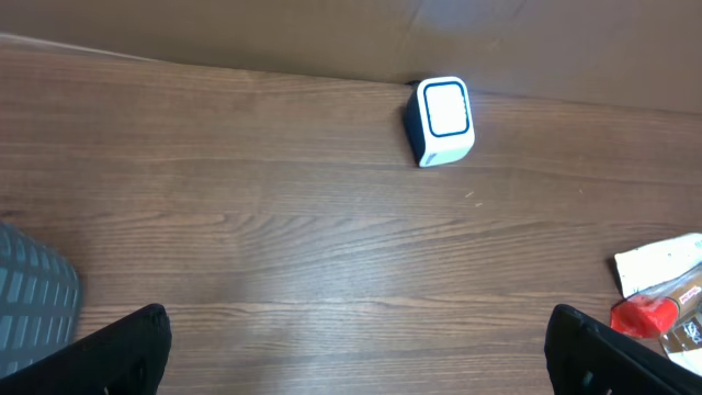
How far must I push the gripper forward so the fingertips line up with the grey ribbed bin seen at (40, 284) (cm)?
19.8 cm or so.

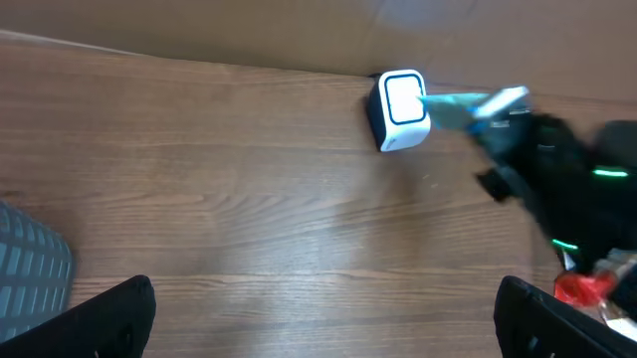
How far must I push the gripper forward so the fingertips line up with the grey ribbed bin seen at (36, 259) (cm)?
19.8 cm or so.

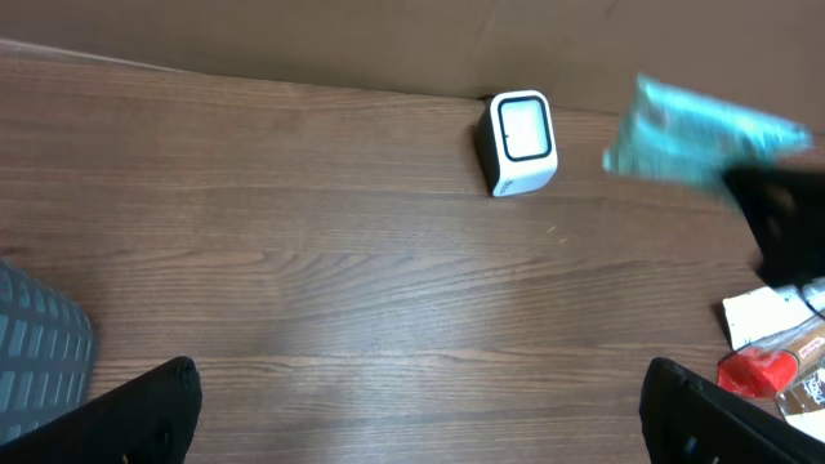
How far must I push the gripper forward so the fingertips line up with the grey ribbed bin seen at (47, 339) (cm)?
19.6 cm or so.

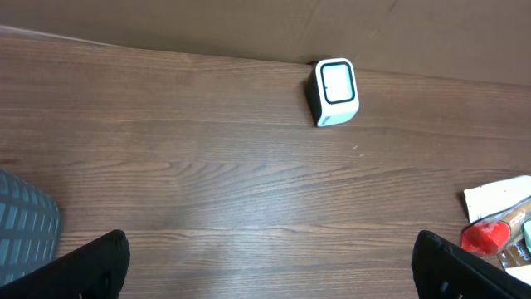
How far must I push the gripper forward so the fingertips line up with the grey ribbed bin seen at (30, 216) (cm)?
19.8 cm or so.

